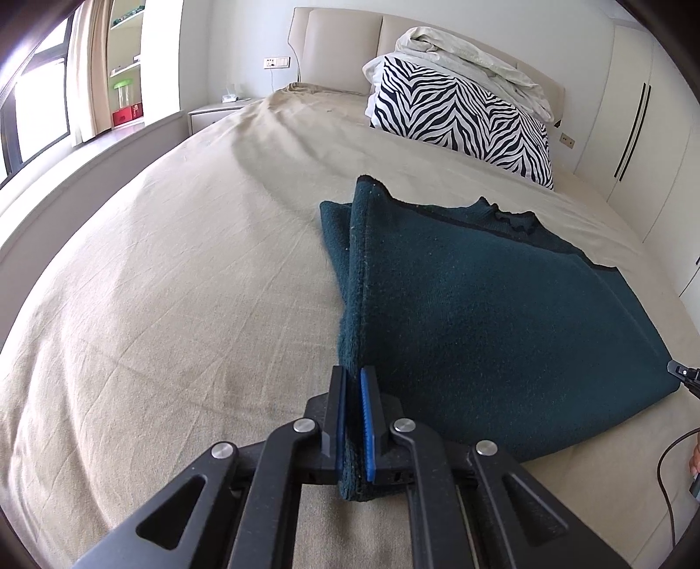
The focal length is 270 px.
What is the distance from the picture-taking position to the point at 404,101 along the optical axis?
54.8cm

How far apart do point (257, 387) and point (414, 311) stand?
0.101m

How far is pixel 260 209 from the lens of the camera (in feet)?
0.769

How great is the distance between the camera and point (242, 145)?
36.2cm

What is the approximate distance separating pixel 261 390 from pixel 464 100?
82.0cm

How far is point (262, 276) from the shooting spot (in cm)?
17.9

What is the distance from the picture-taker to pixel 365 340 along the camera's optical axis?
0.457ft

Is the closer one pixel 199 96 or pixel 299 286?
pixel 299 286

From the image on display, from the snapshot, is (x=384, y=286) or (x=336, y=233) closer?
(x=384, y=286)

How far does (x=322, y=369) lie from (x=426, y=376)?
0.188 feet

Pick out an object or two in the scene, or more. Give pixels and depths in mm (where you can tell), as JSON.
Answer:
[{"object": "zebra-print pillow", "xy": [463, 118], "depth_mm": 555}, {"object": "crumpled pale duvet", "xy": [472, 57]}, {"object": "bed", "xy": [175, 284], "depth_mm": 161}, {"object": "teal garment", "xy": [459, 315], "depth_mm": 165}]

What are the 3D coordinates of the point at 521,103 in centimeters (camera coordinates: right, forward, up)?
(61.8, 61.5, 71.7)

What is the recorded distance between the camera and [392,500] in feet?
0.331

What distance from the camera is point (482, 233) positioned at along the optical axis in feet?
0.813

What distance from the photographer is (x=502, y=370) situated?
5.75 inches

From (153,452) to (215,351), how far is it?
0.070m

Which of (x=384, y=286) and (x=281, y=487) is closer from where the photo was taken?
(x=281, y=487)

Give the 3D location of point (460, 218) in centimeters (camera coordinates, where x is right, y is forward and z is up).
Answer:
(12.6, 27.9, 9.6)
